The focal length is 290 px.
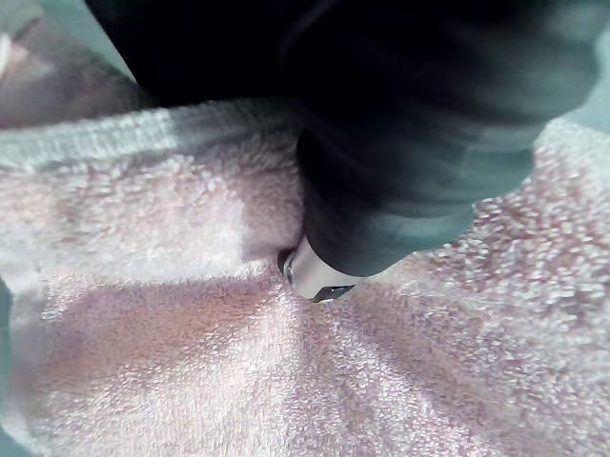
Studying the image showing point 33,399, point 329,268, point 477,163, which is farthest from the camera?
point 33,399

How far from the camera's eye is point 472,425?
0.323 feet

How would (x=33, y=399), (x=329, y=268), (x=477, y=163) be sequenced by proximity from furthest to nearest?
(x=33, y=399) > (x=329, y=268) > (x=477, y=163)

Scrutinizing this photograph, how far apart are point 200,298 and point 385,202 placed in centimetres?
8.3

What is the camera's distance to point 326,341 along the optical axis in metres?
0.11

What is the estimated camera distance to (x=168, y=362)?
10.6cm

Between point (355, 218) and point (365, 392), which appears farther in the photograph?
point (365, 392)

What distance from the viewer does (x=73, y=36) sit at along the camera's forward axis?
137 millimetres

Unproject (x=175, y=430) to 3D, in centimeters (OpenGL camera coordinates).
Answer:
(-4.9, -6.9, -10.3)

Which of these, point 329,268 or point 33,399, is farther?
point 33,399

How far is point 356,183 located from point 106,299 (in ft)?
0.36

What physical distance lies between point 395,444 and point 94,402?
4.33 inches

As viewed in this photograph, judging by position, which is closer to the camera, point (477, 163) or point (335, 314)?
point (477, 163)

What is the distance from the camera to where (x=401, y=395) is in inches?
4.20

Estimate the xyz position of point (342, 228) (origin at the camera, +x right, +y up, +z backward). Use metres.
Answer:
(0.008, 0.003, -0.076)

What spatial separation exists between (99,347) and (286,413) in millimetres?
76

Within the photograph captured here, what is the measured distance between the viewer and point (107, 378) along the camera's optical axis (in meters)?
0.11

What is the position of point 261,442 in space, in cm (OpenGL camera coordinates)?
(-1.9, -7.6, -10.7)

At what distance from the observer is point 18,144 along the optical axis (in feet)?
0.29

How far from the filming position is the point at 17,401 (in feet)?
0.34

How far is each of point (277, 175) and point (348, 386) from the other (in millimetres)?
83

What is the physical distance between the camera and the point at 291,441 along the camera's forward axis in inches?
4.23

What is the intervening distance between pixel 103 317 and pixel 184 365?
39mm
